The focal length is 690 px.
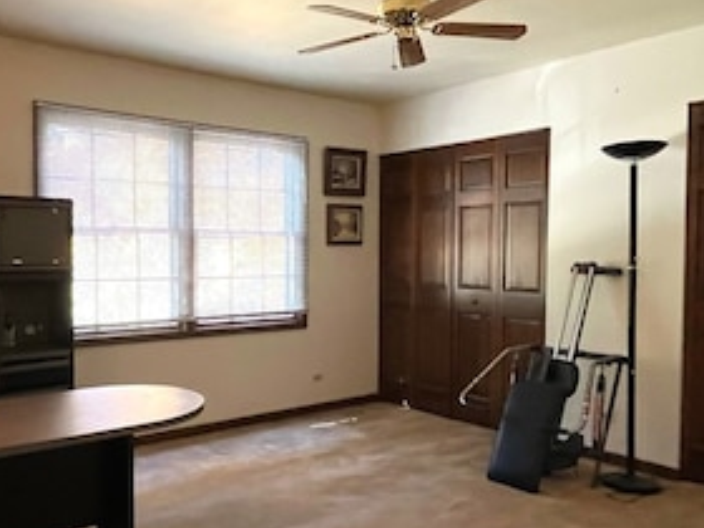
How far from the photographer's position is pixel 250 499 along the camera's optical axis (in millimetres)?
3581

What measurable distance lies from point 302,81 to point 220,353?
6.90 ft

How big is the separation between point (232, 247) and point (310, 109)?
1318mm

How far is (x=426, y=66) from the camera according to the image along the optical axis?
4.79 meters

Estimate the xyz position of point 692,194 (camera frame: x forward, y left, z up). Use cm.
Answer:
(411, -190, 39)

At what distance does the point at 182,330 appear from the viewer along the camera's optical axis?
474cm

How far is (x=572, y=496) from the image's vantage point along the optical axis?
3.81 meters

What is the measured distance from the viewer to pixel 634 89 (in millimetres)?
4368

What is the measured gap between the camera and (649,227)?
4295 millimetres

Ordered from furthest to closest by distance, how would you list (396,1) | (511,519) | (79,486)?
(511,519) → (396,1) → (79,486)

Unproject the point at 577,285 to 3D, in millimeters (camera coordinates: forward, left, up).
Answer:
(4643, -1439, -143)

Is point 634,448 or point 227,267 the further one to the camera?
point 227,267

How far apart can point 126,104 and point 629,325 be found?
3.40 m

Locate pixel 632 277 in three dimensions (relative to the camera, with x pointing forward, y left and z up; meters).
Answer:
(4.19, -1.61, -0.08)

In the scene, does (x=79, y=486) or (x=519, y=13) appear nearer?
(x=79, y=486)

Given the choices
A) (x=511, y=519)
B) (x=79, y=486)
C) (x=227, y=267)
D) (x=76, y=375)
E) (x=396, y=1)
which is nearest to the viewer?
(x=79, y=486)

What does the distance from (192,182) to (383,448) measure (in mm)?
2263

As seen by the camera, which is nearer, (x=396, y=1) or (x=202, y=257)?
(x=396, y=1)

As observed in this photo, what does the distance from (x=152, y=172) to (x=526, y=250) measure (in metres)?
2.66

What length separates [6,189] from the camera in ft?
12.9

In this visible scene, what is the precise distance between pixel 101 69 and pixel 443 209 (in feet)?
9.05

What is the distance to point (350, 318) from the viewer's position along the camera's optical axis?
5856mm

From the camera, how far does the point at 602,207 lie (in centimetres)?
449
